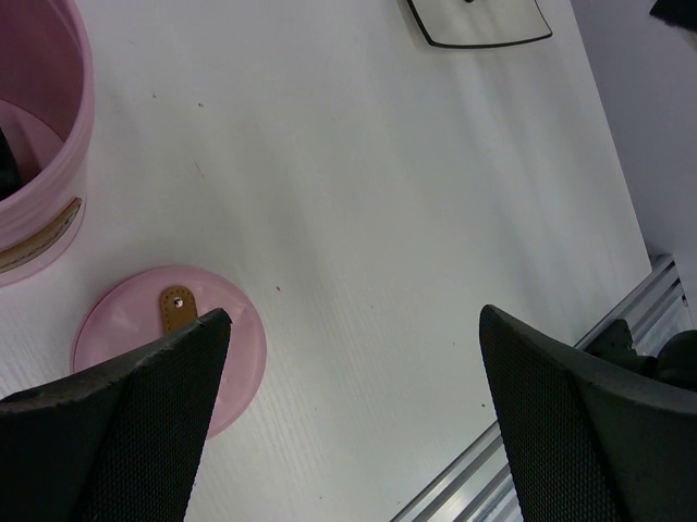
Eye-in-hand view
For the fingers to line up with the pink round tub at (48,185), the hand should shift 84mm left.
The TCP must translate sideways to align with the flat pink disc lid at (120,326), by 126mm left.
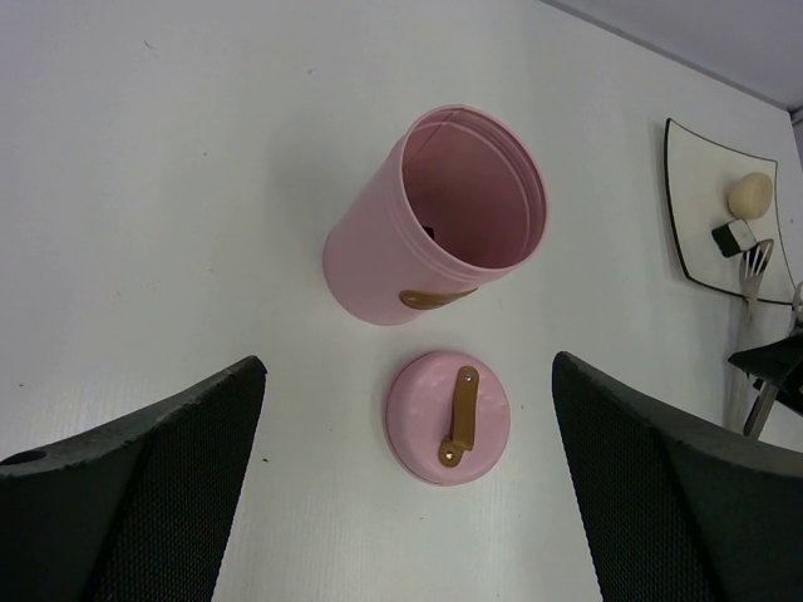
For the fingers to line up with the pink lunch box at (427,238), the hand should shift 12mm right.
